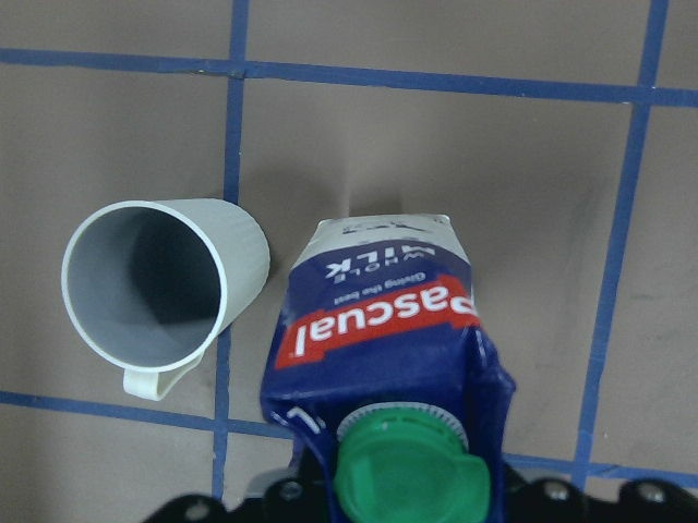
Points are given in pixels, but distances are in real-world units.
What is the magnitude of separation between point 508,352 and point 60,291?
30.5 cm

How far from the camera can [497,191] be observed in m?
0.31

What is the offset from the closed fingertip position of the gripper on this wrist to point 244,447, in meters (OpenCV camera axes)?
(-0.086, 0.073, 0.196)

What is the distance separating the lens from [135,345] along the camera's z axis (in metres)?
0.26

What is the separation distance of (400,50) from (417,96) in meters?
0.03

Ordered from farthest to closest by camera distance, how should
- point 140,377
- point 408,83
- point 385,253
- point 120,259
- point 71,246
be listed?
point 408,83 → point 120,259 → point 140,377 → point 71,246 → point 385,253

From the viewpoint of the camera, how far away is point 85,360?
0.36 meters

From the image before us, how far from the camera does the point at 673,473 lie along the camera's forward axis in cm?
32.9

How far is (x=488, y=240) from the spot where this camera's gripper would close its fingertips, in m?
0.18

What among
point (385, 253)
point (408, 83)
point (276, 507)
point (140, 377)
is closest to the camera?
point (276, 507)

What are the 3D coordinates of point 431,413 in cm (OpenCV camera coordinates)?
(1.9, 3.5, 11.8)

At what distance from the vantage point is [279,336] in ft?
0.47

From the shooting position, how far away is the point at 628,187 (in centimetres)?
30.1

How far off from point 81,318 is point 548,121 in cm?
27.6

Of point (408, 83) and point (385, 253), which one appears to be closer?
point (385, 253)

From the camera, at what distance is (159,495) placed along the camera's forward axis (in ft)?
1.21

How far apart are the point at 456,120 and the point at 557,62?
0.214 feet

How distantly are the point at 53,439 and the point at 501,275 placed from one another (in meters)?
0.34

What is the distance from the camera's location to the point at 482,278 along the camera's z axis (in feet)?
1.04

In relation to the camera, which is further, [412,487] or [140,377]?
[140,377]

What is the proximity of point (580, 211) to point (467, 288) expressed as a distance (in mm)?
185

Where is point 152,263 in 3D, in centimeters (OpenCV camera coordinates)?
(-12.3, 0.1, 31.3)

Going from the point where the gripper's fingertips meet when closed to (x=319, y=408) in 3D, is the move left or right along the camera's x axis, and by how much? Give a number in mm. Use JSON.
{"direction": "left", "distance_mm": 19}

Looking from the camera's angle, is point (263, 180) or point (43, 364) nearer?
point (263, 180)

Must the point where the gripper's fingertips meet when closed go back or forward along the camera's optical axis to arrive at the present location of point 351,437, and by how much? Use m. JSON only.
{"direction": "back", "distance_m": 0.043}

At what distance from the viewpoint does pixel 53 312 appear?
35.2 centimetres

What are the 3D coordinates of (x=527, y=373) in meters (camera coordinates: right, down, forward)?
(0.113, 0.072, 0.327)
